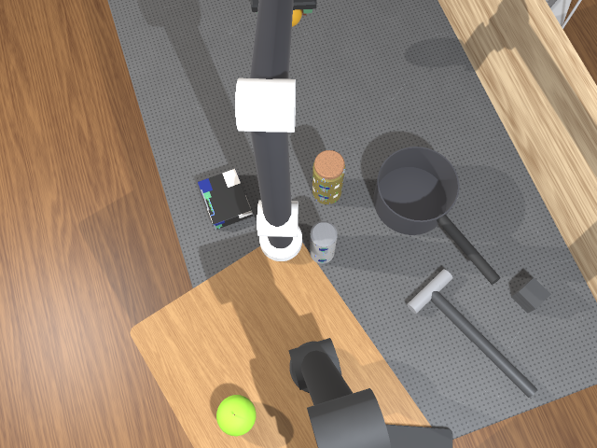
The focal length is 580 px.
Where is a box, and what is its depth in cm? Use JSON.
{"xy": [225, 199], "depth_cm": 126.4}
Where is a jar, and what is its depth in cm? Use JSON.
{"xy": [328, 176], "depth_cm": 115.4}
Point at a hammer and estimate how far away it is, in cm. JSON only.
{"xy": [468, 329], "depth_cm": 117.6}
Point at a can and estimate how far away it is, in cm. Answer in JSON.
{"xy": [323, 242], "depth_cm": 112.5}
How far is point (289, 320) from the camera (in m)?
1.211
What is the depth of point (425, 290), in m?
1.203
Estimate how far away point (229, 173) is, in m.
1.284
